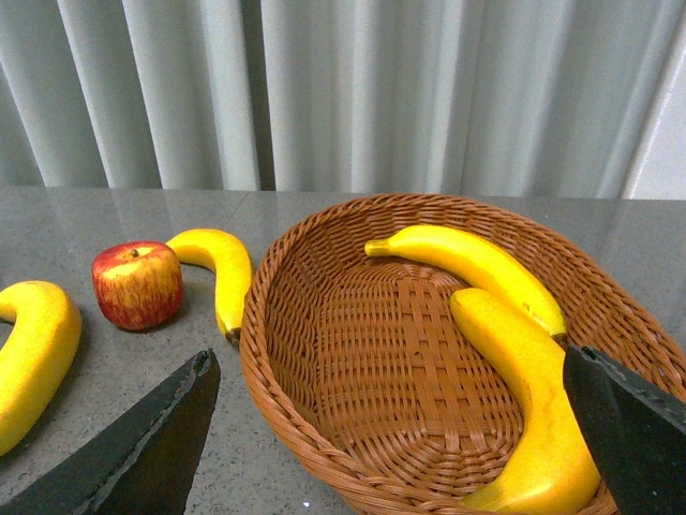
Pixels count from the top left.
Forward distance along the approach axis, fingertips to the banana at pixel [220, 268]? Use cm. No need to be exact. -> 25
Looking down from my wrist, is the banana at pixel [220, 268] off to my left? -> Yes.
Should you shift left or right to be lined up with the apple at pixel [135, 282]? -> left
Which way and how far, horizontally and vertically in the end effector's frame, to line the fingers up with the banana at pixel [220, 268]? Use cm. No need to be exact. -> left: 12, then down: 13
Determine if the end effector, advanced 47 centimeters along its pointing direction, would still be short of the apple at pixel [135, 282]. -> No.
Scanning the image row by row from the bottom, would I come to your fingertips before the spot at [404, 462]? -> No.
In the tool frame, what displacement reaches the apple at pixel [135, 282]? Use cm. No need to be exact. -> left: 17, then down: 11, then forward: 20
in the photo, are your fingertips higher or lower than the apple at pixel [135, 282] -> Lower.
